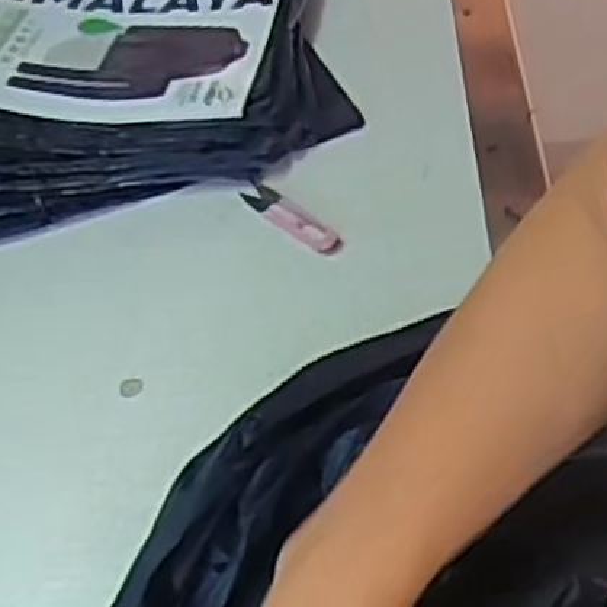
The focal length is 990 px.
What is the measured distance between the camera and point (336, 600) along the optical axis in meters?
0.302

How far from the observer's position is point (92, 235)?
747mm

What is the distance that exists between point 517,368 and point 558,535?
10.9 centimetres

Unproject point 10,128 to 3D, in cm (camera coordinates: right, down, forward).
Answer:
(-22.3, -13.1, 79.6)

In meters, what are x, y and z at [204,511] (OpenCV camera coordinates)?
(-0.047, 0.100, 0.468)

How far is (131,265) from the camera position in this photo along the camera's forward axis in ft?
2.340

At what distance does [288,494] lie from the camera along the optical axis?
473mm

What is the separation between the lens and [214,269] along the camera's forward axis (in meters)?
0.698

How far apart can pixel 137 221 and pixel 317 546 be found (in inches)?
18.59

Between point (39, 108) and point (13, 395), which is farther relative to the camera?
point (39, 108)

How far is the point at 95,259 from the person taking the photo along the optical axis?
72.6cm

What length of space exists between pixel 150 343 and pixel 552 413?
1.142 feet

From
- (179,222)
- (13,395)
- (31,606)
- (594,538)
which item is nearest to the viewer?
(594,538)

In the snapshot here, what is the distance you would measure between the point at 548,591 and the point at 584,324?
0.418 ft

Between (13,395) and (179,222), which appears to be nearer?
(13,395)

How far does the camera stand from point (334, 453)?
488mm

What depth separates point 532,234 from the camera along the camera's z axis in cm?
37.9

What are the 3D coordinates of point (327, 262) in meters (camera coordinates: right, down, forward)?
(0.017, -0.027, 0.693)

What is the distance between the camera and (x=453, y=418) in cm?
35.7

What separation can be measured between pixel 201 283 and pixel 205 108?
17.3cm

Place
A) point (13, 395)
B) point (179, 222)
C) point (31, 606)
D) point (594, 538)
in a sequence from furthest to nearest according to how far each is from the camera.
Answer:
1. point (179, 222)
2. point (13, 395)
3. point (31, 606)
4. point (594, 538)

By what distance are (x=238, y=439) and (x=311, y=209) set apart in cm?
27.1

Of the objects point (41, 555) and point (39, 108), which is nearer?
point (41, 555)
